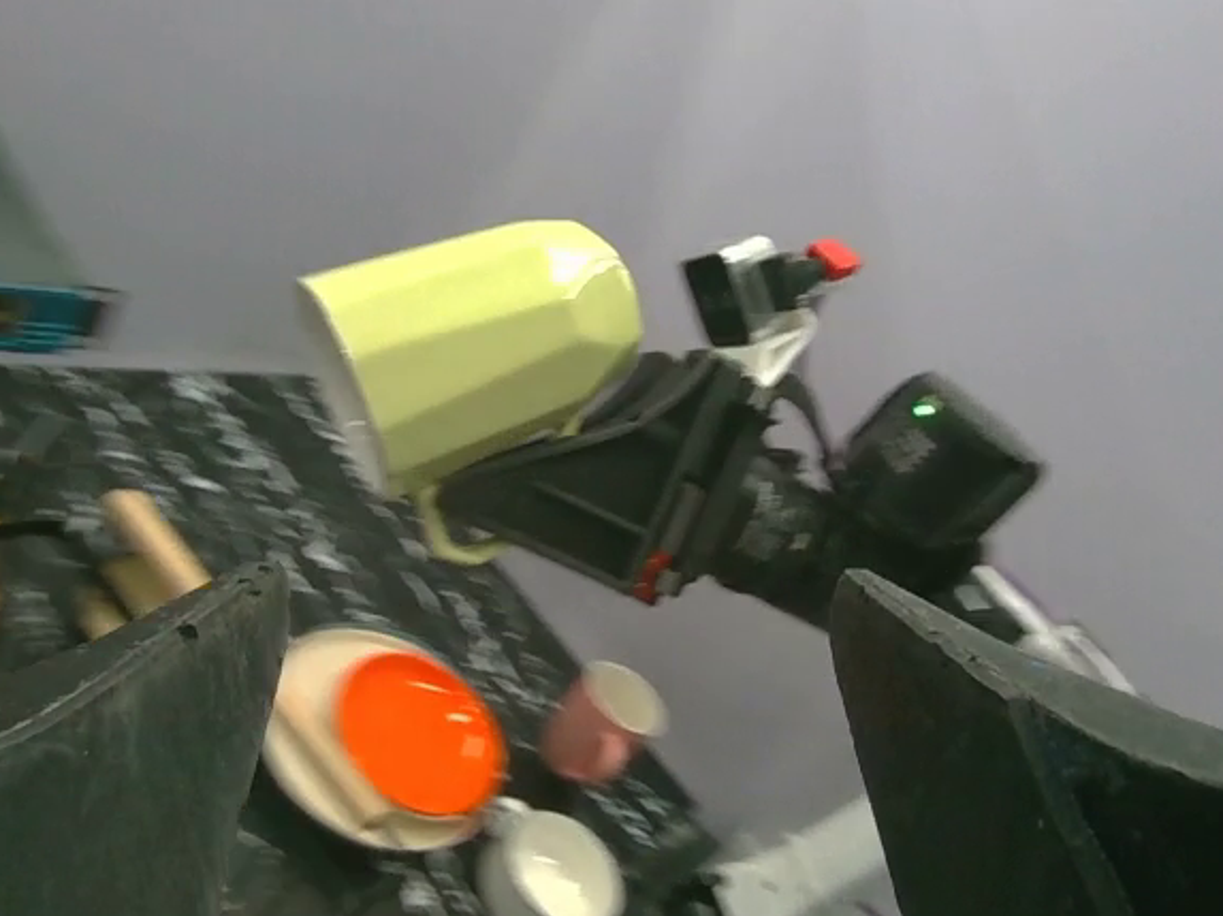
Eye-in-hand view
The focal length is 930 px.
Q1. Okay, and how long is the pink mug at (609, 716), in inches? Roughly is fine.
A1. Approx. 5 in

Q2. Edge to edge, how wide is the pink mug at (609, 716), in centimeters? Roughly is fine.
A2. Approx. 8 cm

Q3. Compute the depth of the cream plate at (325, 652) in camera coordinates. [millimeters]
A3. Approx. 784 mm

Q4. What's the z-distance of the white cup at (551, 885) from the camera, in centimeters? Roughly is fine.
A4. Approx. 73 cm

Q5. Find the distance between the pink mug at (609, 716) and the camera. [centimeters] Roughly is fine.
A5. Approx. 84 cm

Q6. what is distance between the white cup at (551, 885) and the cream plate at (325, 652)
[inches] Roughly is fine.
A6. Approx. 10 in

